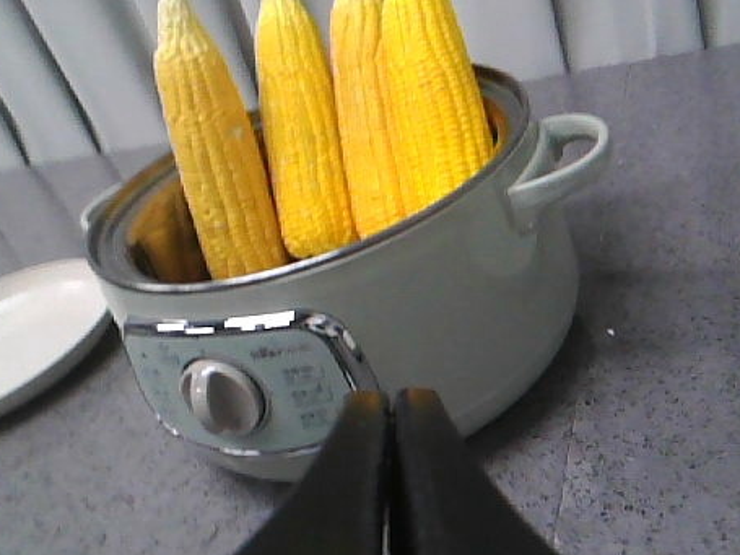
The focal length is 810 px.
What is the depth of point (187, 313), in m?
0.339
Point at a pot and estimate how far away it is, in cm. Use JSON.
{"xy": [454, 301], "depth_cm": 34.3}
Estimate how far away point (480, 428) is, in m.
0.408
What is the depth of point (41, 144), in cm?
105.9
